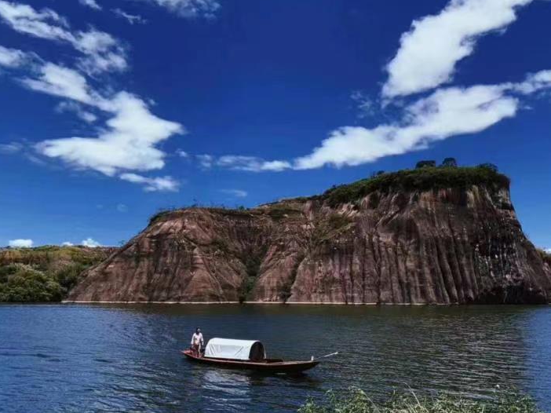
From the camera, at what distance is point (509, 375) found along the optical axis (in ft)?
105

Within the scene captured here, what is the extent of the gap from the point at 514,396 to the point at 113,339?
128 ft

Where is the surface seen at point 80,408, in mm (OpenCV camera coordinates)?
(-9967, 10352, 25901)

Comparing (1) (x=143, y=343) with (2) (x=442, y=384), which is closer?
(2) (x=442, y=384)

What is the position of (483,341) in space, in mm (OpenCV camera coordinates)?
(19575, 12676, 46752)

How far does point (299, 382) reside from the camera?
31.2 m

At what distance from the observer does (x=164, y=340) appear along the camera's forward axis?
48.9m

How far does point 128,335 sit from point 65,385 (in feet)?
70.8

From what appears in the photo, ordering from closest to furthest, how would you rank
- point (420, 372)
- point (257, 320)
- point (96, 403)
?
point (96, 403) → point (420, 372) → point (257, 320)

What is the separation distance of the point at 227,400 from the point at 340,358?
43.3 feet

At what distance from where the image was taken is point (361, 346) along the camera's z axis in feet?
143

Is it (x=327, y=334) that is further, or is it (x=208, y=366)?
(x=327, y=334)

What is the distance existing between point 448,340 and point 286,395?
24407 mm

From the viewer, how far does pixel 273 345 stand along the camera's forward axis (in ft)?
149

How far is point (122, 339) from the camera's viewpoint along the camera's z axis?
162 ft

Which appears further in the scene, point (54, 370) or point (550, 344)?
point (550, 344)

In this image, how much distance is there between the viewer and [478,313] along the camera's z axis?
249 ft

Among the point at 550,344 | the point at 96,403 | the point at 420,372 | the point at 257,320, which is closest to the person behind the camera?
the point at 96,403

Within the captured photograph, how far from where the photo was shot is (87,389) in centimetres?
2996

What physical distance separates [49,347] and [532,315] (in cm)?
6496

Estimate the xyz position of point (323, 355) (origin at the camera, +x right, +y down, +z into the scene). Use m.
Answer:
(3.89, 11.97, 40.24)

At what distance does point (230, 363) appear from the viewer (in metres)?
35.6

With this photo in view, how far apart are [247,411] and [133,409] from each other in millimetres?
5835
